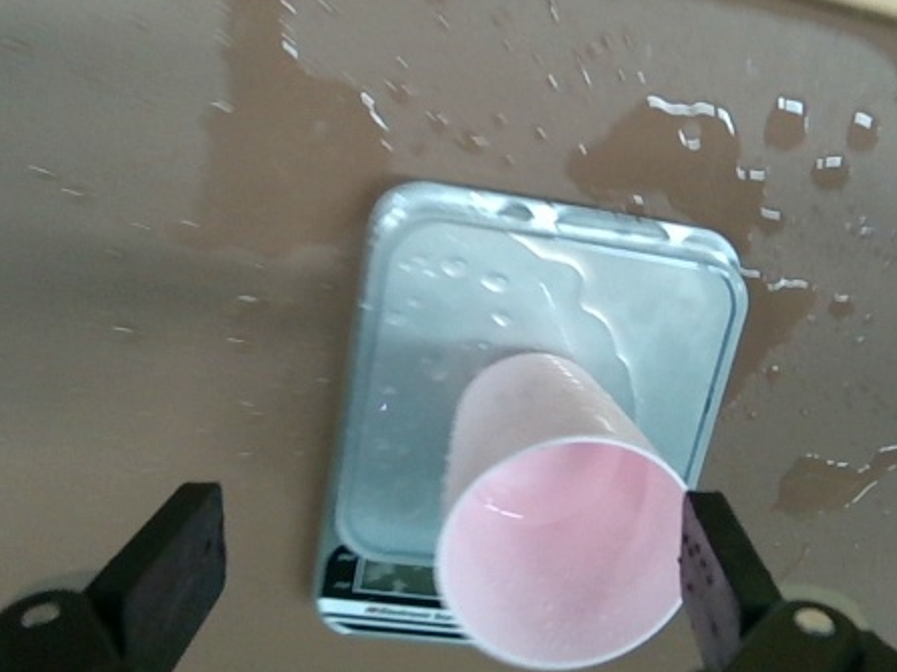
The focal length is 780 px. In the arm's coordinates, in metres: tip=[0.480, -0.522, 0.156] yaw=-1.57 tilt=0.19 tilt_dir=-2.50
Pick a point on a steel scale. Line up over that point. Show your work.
Steel scale: at (439, 330)
Going straight down, the gripper lands at: (435, 327)
Error right in the image ≈ 0.002 m
Error up in the image ≈ -0.001 m
Image right, in the arm's axes = (cos(yaw), sin(yaw)) = (cos(-1.57), sin(-1.57)) = (0.001, -1.000)
Image up, in the arm's axes = (-sin(yaw), cos(yaw)) = (1.000, 0.001)
Move = error right × image right + error up × image up = 0.002 × (0.001, -1.000) + (-0.001) × (1.000, 0.001) = (-0.001, -0.002) m
New position = tip + move = (0.480, -0.522) + (-0.001, -0.002) = (0.479, -0.524) m
Length of the move = √((-0.001)² + (-0.002)²) = 0.002 m
Lined up already (within 0.02 m)? 0.002 < 0.02, so yes
